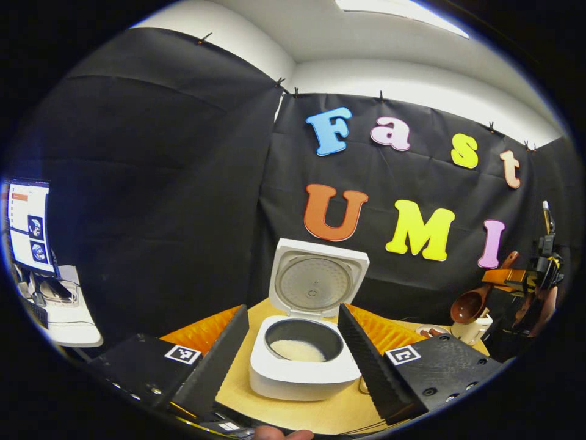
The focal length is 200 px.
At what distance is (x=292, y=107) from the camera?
100.0 cm

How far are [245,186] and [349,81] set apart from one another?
1.14 metres

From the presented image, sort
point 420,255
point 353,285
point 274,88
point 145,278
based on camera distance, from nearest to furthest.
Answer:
1. point 353,285
2. point 145,278
3. point 420,255
4. point 274,88

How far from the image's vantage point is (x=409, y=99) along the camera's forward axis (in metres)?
0.81

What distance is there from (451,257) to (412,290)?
27.6 centimetres

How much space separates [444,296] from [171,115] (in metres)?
1.53

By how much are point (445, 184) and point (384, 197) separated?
34.9cm

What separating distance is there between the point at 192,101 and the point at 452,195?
127.3 cm

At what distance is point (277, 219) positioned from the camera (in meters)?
1.00

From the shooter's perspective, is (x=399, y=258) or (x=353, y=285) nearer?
(x=353, y=285)

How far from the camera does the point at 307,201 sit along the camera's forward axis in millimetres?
978

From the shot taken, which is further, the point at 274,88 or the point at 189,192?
the point at 274,88

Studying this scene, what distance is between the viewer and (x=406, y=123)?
798mm

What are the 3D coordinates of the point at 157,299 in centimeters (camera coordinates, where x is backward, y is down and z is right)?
(-63.7, 39.4, -60.4)

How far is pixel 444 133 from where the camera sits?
2.345 ft

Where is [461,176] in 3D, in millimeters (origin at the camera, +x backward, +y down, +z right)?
(-686, -256, 850)

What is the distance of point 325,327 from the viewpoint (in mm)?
441

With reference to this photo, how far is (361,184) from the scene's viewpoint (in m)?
0.90

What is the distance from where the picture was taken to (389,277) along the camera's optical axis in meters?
0.82

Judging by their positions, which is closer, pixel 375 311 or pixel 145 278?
pixel 145 278

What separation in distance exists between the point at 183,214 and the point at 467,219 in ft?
4.36

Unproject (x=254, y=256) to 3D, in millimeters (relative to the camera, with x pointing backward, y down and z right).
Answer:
(-1044, 227, -212)

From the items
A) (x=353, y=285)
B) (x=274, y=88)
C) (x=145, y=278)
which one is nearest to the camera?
(x=353, y=285)
